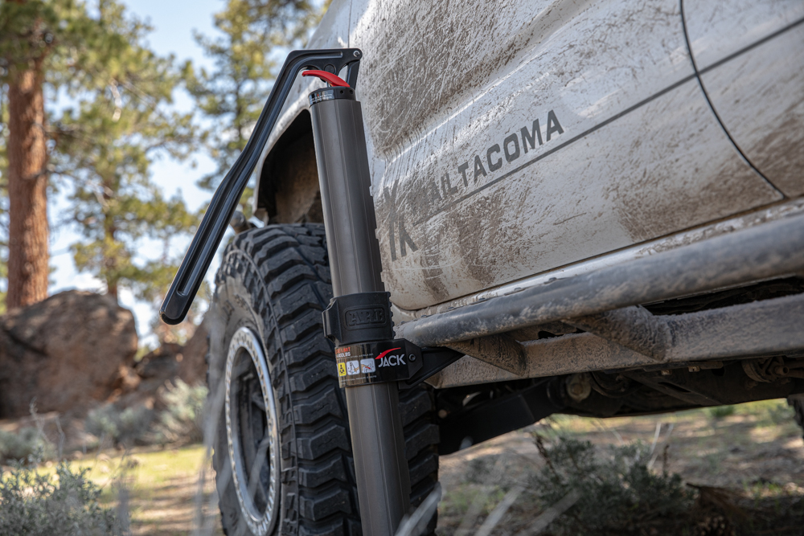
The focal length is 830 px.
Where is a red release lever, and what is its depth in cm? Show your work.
Position in the image: (327, 78)
Endpoints: (305, 71), (348, 84)
Span in pixels = √((348 − 305)² + (84 − 71)²) = 45 px
True span ≈ 6.5 cm
Depth = focal length × true span ÷ span in pixels = 830 × 6.5 ÷ 45 = 119.9 cm
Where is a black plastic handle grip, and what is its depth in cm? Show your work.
Position in the image: (244, 173)
Endpoints: (162, 318), (323, 51)
Span in pixels = √((323 − 162)² + (318 − 51)²) = 312 px
True span ≈ 45.2 cm
Depth = focal length × true span ÷ span in pixels = 830 × 45.2 ÷ 312 = 120.2 cm
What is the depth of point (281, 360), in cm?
131.8
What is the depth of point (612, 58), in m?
1.028
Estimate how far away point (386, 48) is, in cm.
123.1
